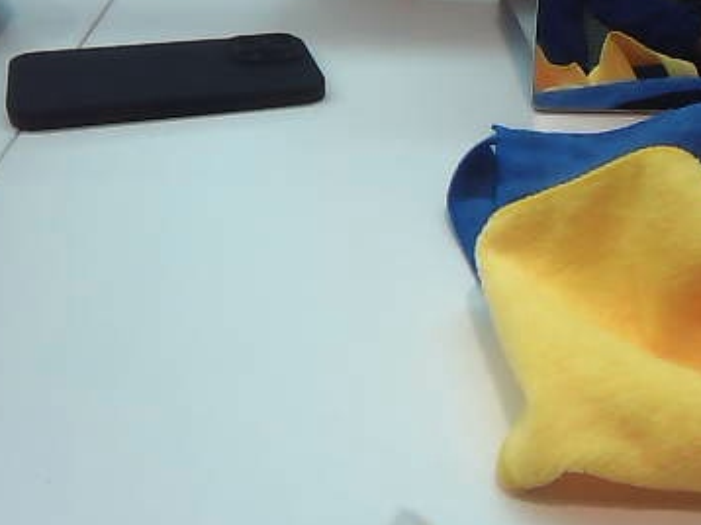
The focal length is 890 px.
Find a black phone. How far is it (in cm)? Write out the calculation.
Pixel: (239, 73)
Edge pixels: (7, 94), (315, 65)
Size in the image = sqrt((315 - 7)^2 + (94 - 65)^2) = 309 px
Actual size: about 15.9 cm
Distance from the camera = focal length * actual size / size in the image = 890 * 15.9 / 309 = 45.8 cm
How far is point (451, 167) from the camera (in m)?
0.439
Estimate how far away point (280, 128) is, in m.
0.463
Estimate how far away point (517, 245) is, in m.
0.325
